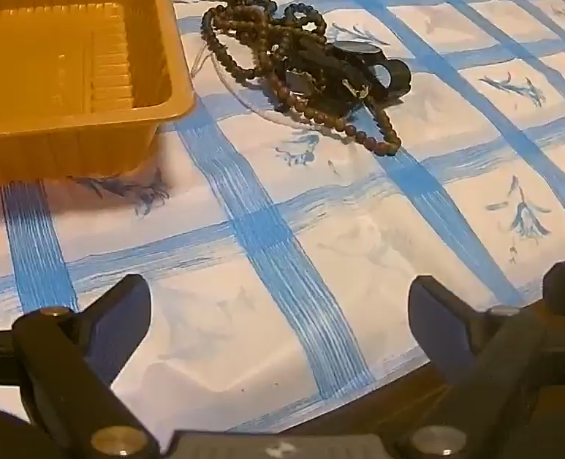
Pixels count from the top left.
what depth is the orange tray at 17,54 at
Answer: 382 mm
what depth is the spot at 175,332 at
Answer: 259 mm
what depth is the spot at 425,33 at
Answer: 493 mm
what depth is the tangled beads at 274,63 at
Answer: 401 mm
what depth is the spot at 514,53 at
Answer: 500 mm
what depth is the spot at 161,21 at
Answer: 324 mm
